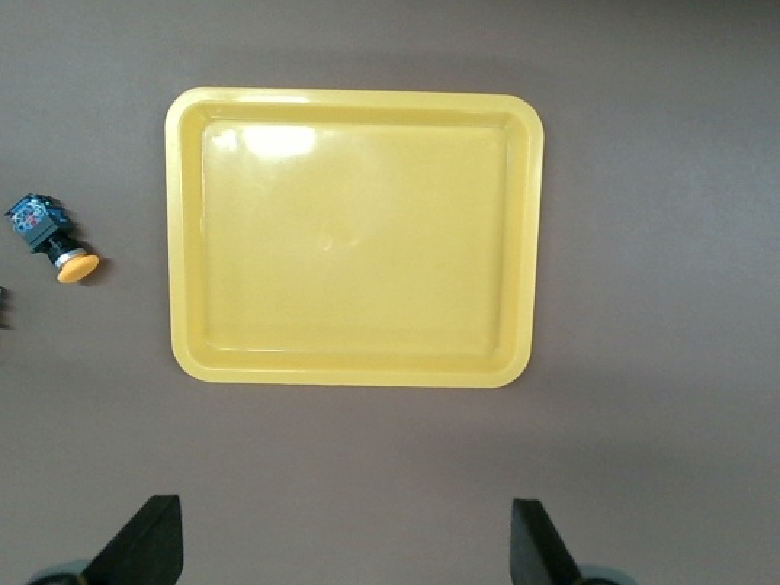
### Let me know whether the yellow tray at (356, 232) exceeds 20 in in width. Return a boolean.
false

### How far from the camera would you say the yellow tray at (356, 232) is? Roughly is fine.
Maybe 53 cm.

